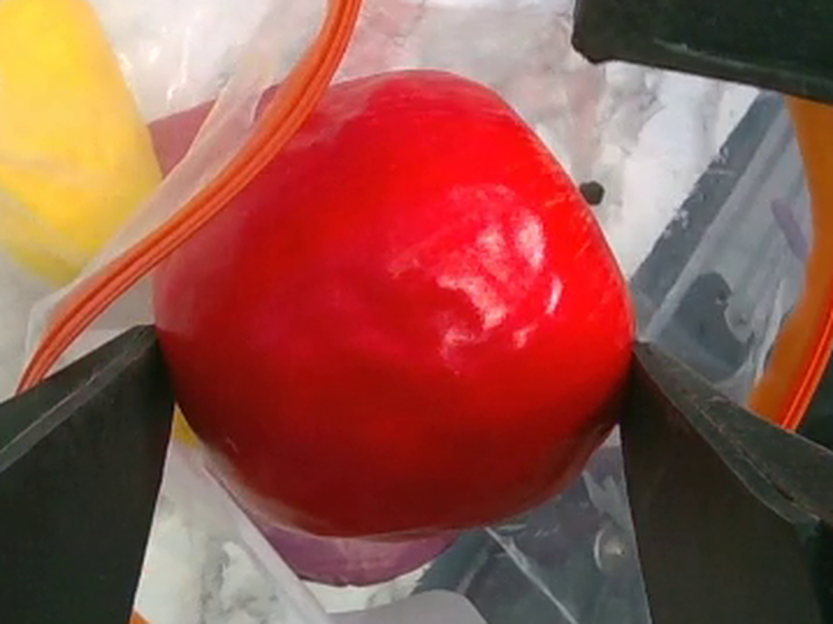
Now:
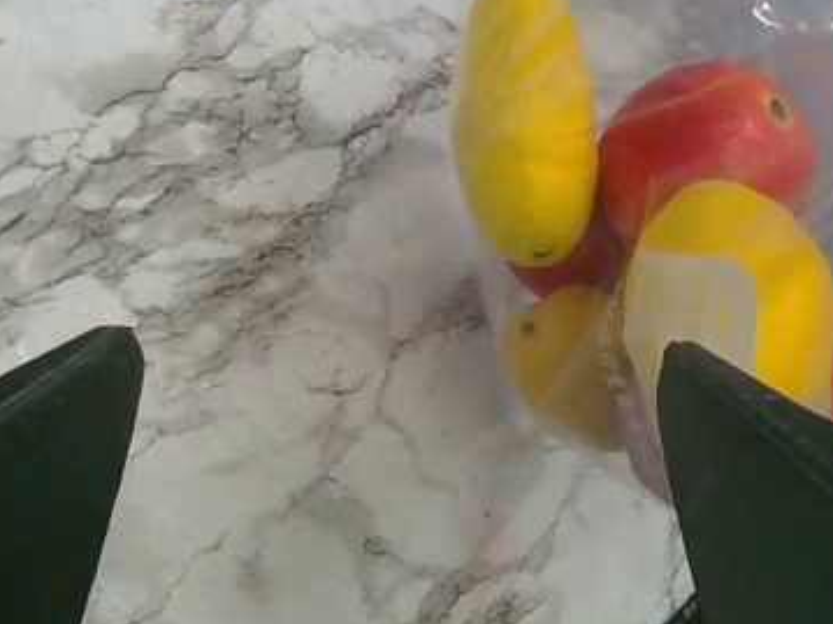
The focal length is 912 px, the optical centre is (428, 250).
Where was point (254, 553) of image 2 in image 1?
out of view
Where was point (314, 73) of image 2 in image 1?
out of view
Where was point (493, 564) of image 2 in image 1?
hidden
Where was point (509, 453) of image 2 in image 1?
hidden
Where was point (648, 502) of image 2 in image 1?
hidden
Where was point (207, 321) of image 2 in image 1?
out of view
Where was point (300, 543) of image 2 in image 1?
hidden
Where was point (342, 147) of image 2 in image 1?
out of view
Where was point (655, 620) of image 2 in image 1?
hidden
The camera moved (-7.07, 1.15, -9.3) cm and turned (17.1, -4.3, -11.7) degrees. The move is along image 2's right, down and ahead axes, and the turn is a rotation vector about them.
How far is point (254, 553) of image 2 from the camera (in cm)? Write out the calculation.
In image 1: out of view, so can't triangulate
Estimated depth ≈ 36.1 cm
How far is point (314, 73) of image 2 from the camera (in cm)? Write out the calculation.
In image 1: out of view, so can't triangulate
Estimated depth ≈ 46.1 cm
